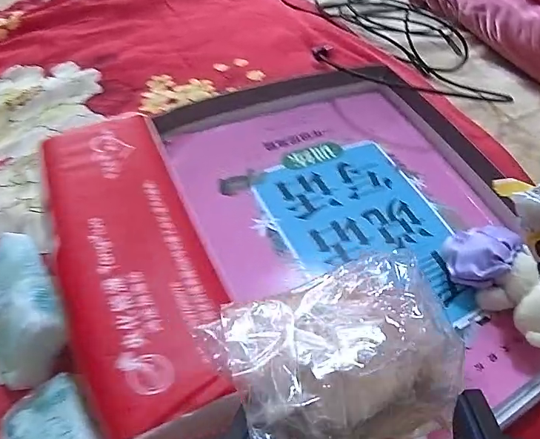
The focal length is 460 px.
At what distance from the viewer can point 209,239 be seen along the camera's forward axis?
30.2 centimetres

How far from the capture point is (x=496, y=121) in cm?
42.4

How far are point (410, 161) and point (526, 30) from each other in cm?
28.0

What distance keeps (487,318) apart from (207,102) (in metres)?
0.26

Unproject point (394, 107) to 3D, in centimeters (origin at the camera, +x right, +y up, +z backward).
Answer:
(11.2, 10.7, -40.5)

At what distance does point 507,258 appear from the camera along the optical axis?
25.8 cm

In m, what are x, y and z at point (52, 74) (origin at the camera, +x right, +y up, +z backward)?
(-0.238, 0.159, -0.435)

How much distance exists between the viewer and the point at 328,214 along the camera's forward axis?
0.32m

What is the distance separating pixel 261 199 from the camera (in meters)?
0.33

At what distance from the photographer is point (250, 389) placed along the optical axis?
0.10 meters

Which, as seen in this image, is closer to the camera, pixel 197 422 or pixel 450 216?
pixel 197 422

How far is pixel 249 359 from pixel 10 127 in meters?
0.40

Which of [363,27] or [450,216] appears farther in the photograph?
[363,27]

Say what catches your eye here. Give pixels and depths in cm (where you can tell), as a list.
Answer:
- red flowered cloth (1, 78): 43.4 cm
- open box (298, 93): 38.7 cm
- crumpled clear plastic bag (342, 352)
- plush toys (483, 259): 26.2 cm
- red box lid (135, 285): 18.4 cm

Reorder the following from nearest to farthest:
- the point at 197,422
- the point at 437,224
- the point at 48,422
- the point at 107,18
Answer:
1. the point at 197,422
2. the point at 48,422
3. the point at 437,224
4. the point at 107,18

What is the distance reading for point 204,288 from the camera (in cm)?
18.8

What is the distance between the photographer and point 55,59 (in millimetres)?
455

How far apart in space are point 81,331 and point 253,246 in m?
0.15
